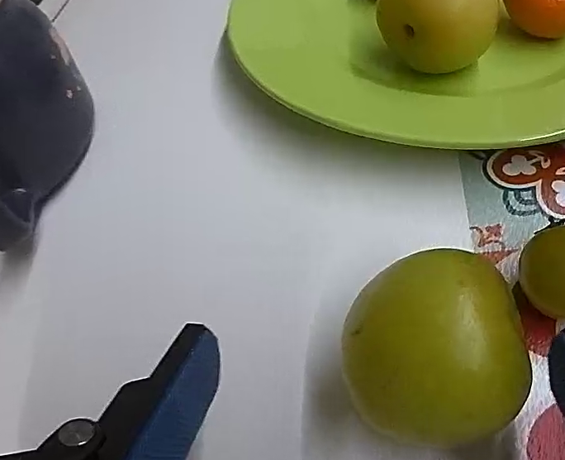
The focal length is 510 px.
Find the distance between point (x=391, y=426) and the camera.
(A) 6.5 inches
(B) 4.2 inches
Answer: B
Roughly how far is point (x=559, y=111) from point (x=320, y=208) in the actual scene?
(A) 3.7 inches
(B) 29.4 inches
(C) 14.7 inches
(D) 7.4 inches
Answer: A
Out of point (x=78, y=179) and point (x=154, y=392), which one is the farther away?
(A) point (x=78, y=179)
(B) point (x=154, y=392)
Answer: A
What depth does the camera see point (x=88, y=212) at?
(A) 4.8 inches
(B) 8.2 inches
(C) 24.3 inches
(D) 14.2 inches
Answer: B
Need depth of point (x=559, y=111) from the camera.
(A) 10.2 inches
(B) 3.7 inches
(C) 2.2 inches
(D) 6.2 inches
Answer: D
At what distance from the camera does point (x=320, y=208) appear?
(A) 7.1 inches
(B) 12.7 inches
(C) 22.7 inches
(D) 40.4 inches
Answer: A
